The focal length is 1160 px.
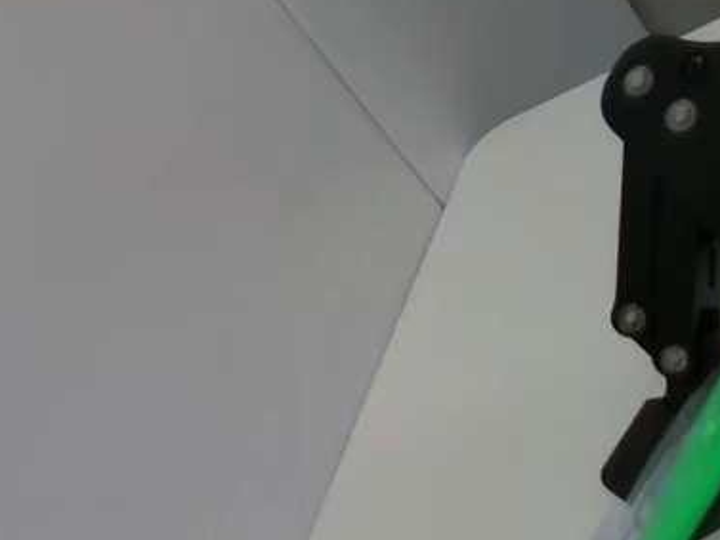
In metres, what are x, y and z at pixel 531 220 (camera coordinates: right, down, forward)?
(0.086, -0.025, 0.598)

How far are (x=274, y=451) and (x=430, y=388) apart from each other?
3.13 inches

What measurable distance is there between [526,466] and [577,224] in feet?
0.500

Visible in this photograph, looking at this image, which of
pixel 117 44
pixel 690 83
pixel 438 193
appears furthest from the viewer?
pixel 438 193

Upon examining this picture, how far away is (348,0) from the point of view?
0.665 metres

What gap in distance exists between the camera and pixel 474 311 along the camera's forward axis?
569 mm

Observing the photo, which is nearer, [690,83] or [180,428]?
[690,83]

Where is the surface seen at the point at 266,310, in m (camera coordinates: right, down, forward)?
(-0.044, 0.019, 0.546)

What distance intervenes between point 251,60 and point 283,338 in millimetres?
147

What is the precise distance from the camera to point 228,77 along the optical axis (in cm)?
57.2

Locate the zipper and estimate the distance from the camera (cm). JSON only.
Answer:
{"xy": [694, 474], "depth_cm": 17.6}

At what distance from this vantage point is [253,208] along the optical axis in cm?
55.9

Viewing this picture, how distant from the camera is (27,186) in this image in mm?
458

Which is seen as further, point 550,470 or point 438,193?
point 438,193

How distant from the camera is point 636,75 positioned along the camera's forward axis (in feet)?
0.580

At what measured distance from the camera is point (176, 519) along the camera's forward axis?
470 millimetres

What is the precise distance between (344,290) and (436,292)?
0.169ft

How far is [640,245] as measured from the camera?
18.2 cm
